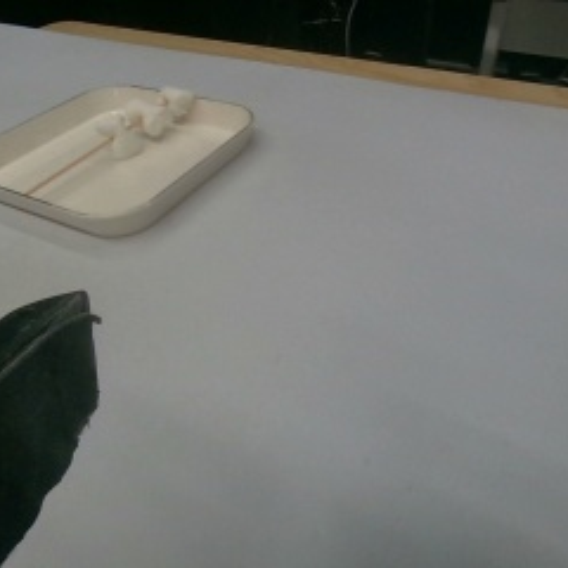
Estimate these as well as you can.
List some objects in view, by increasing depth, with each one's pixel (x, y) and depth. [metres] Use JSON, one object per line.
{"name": "white cotton ball", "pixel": [126, 143], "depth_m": 0.351}
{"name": "white cotton ball", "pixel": [155, 121], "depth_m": 0.372}
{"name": "white cotton ball", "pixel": [107, 124], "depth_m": 0.374}
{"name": "white cotton ball", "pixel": [176, 100], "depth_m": 0.379}

